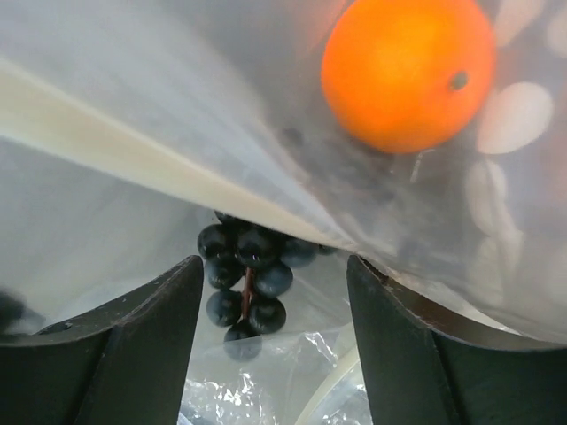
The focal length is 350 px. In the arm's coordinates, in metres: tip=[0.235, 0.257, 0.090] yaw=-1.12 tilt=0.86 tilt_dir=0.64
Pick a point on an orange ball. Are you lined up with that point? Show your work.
Orange ball: pixel (408, 65)
Where the gripper would land if lowered vertically: (287, 253)
Gap right in the image ≈ 0.053 m
Gap up in the image ≈ 0.080 m
Image right, in the arm's axes = (cos(yaw), sin(yaw)) = (cos(-1.12), sin(-1.12)) = (0.436, -0.900)
Image up, in the arm's axes = (-sin(yaw), cos(yaw)) = (0.900, 0.436)
Move = gap right × image right + gap up × image up = 0.053 × (0.436, -0.900) + 0.080 × (0.900, 0.436) = (0.095, -0.013) m
New position = tip + move = (0.235, 0.257) + (0.095, -0.013) = (0.330, 0.244) m
Length of the move = √(0.095² + (-0.013)²) = 0.096 m
Lined up (within 0.02 m)? 0.096 ≥ 0.02, so no
